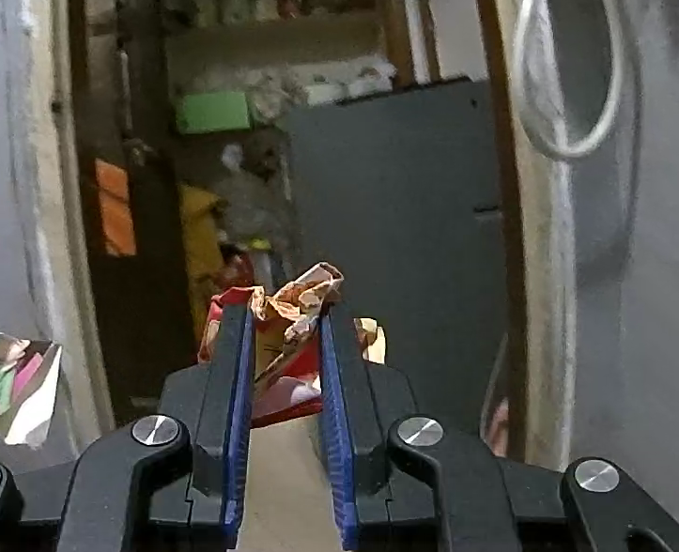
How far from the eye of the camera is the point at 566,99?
74.8 cm

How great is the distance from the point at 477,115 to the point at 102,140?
1022mm

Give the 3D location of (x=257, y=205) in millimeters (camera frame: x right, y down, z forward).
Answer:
(-249, -215, 1743)

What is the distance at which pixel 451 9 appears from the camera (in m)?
1.501

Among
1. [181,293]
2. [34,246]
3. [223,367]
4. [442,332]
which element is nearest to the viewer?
[223,367]

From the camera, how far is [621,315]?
0.819 m

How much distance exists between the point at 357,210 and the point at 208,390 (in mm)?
1047

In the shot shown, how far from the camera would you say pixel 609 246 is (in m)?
0.796

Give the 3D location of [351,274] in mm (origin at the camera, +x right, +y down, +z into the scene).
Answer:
(24, -2, 1151)

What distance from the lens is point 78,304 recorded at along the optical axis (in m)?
0.775

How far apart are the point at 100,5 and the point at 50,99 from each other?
36.91 inches

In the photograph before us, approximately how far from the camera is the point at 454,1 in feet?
4.820

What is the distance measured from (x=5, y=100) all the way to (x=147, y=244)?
87.9 cm

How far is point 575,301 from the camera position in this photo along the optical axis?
811 mm

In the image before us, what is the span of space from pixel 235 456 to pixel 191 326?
5.259ft

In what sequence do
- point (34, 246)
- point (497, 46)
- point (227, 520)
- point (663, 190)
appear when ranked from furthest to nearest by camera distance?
1. point (497, 46)
2. point (34, 246)
3. point (663, 190)
4. point (227, 520)

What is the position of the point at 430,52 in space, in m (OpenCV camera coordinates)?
(0.309, -0.717, 1.767)

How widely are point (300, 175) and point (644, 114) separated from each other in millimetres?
647

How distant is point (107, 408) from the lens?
83.6 centimetres

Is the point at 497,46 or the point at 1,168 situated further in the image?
the point at 497,46

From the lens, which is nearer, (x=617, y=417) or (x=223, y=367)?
(x=223, y=367)

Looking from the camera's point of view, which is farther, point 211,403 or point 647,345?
point 647,345

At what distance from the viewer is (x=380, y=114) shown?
1103 mm
